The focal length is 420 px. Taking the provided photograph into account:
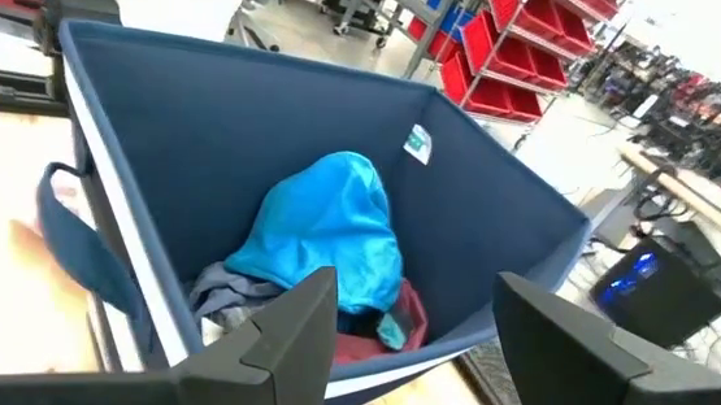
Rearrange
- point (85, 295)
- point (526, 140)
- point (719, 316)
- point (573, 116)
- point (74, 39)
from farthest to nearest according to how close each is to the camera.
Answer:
point (573, 116) → point (526, 140) → point (719, 316) → point (85, 295) → point (74, 39)

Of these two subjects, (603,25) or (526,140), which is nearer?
(603,25)

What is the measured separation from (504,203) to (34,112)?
0.61m

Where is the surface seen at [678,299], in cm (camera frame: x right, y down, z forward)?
(160.5, 48.7, 201.3)

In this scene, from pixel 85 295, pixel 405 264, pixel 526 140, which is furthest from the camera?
pixel 526 140

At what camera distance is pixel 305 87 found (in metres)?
0.39

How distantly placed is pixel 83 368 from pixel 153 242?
0.28 metres

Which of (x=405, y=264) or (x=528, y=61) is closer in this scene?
(x=405, y=264)

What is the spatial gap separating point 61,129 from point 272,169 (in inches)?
13.92

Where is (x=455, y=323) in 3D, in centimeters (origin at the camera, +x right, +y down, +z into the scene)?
(11.3, 14.5, 49.1)

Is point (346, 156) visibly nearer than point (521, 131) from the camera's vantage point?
Yes

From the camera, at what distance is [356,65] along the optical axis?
143.79 inches

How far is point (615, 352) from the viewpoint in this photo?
0.06m

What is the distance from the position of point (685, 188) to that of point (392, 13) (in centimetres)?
287.0

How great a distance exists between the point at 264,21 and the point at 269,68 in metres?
3.52

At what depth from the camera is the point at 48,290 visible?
0.40m

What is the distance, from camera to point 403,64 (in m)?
4.26

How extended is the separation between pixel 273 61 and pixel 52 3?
33.9 cm

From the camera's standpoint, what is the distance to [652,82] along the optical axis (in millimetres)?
4077

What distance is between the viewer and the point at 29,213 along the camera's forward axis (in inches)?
17.86

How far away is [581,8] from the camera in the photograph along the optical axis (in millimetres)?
2968

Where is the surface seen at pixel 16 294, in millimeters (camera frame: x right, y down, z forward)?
(-309, 83, 385)

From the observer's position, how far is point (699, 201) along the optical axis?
199.7 centimetres
